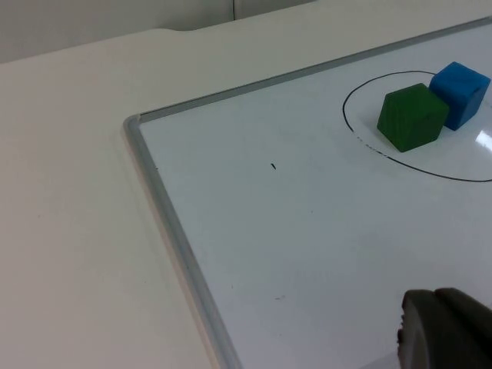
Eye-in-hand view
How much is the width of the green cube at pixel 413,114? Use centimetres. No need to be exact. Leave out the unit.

8

